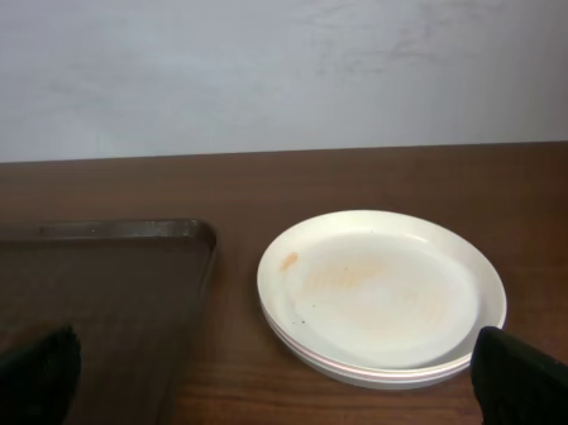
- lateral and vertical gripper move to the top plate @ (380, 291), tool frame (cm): right 9, then down 14
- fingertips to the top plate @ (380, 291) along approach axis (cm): 20
